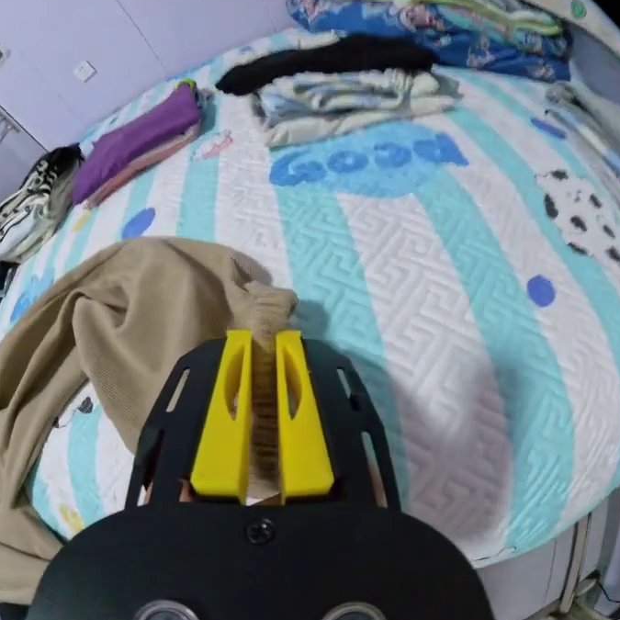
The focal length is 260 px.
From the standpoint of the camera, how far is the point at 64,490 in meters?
0.16

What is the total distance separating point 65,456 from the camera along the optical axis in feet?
0.58

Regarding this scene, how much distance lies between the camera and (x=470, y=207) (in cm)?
22.6

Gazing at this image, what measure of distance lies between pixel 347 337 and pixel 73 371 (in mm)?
304

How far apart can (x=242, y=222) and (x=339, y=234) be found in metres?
0.11

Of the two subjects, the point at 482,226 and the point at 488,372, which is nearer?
the point at 488,372

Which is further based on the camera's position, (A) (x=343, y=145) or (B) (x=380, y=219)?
(A) (x=343, y=145)

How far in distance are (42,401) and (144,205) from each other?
1.085 ft

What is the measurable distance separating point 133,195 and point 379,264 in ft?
1.44

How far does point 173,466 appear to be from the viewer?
0.05m

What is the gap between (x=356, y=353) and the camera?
179 mm

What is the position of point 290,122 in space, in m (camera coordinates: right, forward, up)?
(-0.017, 0.306, 0.257)

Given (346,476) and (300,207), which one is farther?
(300,207)

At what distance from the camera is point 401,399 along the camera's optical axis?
0.526 ft

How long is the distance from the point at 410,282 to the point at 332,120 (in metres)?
0.26

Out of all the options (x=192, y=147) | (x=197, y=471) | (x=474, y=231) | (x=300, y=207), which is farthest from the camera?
(x=192, y=147)

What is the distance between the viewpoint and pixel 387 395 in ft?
0.54

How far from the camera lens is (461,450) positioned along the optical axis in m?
0.14

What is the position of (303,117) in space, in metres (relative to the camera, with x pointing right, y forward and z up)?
(0.001, 0.304, 0.264)

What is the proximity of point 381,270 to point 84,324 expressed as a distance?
281 millimetres

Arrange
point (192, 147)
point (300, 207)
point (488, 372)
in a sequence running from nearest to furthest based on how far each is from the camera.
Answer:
point (488, 372), point (300, 207), point (192, 147)

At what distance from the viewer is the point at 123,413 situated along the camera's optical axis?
0.17 meters

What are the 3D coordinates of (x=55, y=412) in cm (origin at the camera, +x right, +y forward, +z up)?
(-30.6, 19.7, -12.1)
